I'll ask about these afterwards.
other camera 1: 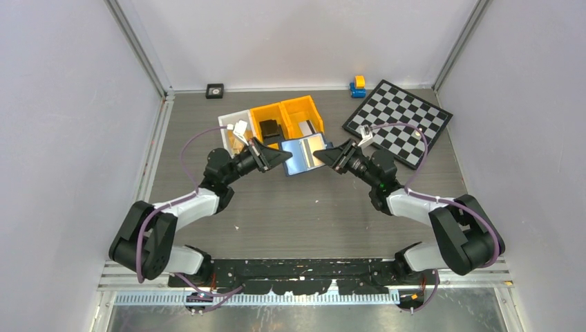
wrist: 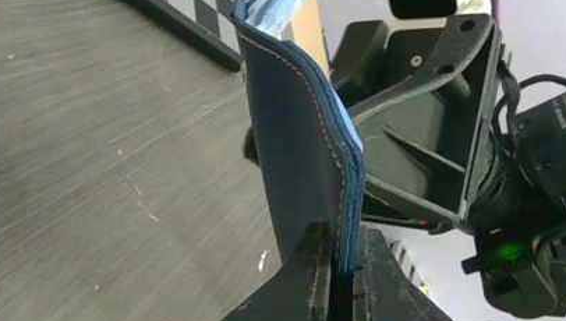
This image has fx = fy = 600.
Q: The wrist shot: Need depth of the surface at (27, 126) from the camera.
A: 37.4 cm
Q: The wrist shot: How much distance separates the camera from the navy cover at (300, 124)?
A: 14.4 cm
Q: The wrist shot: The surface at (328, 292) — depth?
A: 10.8 cm
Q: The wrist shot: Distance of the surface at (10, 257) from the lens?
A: 33.0 cm
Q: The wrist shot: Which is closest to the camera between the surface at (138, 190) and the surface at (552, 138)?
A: The surface at (552, 138)
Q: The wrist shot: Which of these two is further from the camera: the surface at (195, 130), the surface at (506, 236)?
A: The surface at (195, 130)
